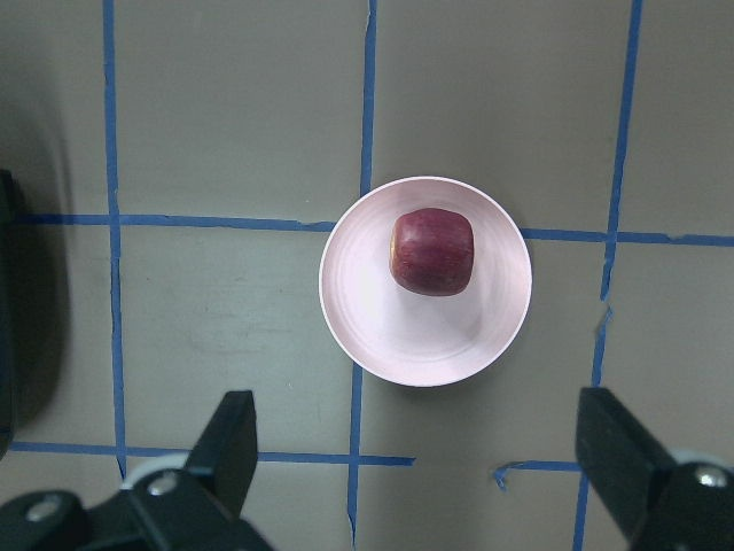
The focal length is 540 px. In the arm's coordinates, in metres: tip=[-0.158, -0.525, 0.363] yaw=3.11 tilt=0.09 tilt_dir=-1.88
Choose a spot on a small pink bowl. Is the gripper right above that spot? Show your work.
Small pink bowl: pixel (414, 339)
Where the gripper would land: (389, 273)
Offset right in the image ≈ 0.025 m
Offset up in the image ≈ -0.070 m
Image right, in the arm's axes = (cos(yaw), sin(yaw)) = (cos(3.11), sin(3.11)) = (-1.000, 0.032)
Image up, in the arm's axes = (-sin(yaw), cos(yaw)) = (-0.032, -1.000)
Move = offset right × image right + offset up × image up = 0.025 × (-1.000, 0.032) + (-0.070) × (-0.032, -1.000) = (-0.023, 0.071) m
New position = tip + move = (-0.158, -0.525) + (-0.023, 0.071) = (-0.181, -0.454) m
Distance to move = √((-0.023)² + 0.071²) = 0.075 m
Lined up (within 0.02 m)? 0.075 ≥ 0.02, so no
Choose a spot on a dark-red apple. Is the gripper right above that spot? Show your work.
Dark-red apple: pixel (431, 243)
Where the gripper would land: (389, 273)
Offset right in the image ≈ 0.034 m
Offset up in the image ≈ 0.028 m
Image right, in the arm's axes = (cos(yaw), sin(yaw)) = (cos(3.11), sin(3.11)) = (-1.000, 0.032)
Image up, in the arm's axes = (-sin(yaw), cos(yaw)) = (-0.032, -1.000)
Move = offset right × image right + offset up × image up = 0.034 × (-1.000, 0.032) + 0.028 × (-0.032, -1.000) = (-0.035, -0.027) m
New position = tip + move = (-0.158, -0.525) + (-0.035, -0.027) = (-0.193, -0.552) m
Distance to move = √((-0.035)² + (-0.027)²) = 0.044 m
Lined up (within 0.02 m)? 0.044 ≥ 0.02, so no
